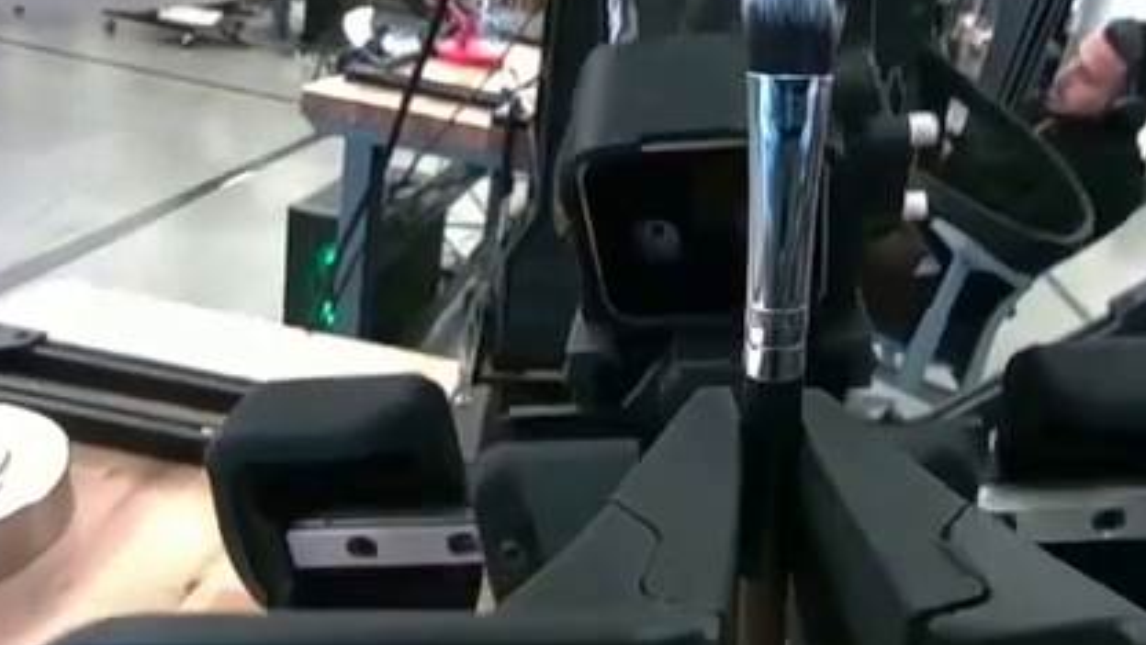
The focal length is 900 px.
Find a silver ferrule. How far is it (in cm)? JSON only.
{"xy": [786, 97], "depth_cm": 8.4}
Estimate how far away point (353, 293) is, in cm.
168.2
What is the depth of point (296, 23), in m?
4.643
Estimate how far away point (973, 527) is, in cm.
7.1
